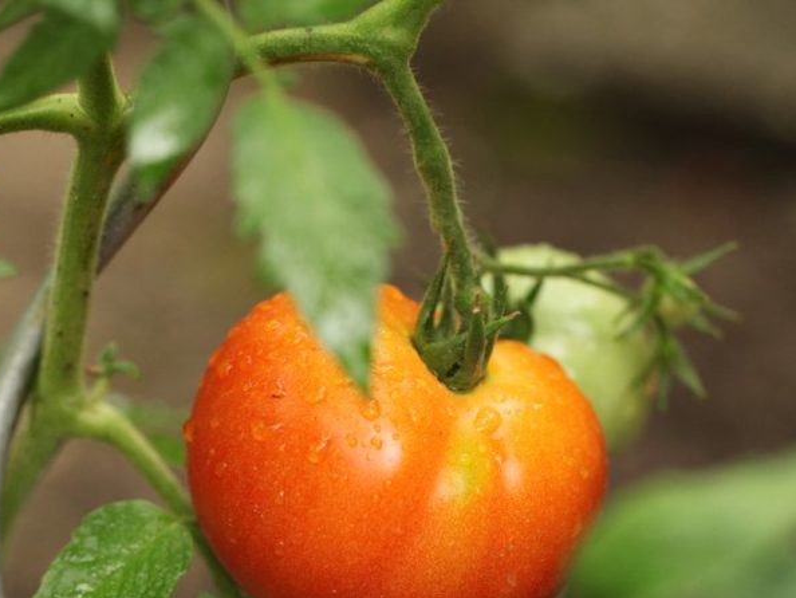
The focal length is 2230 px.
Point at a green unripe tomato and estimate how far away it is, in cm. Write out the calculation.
Pixel: (588, 341)
Endpoints: (525, 244), (641, 428)
Size in pixels = sqrt((641 - 525)^2 + (428 - 244)^2) = 218 px
Real size: about 4.3 cm
Distance = focal length * real size / size in pixels = 2230 * 4.3 / 218 = 44.0 cm
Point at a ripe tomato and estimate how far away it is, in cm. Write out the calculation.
Pixel: (390, 484)
Endpoints: (185, 436), (580, 534)
Size in pixels = sqrt((580 - 185)^2 + (534 - 436)^2) = 407 px
Real size: about 7.0 cm
Distance = focal length * real size / size in pixels = 2230 * 7.0 / 407 = 38.4 cm
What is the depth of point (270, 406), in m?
0.379
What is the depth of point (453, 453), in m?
0.387
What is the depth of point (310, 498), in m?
0.378
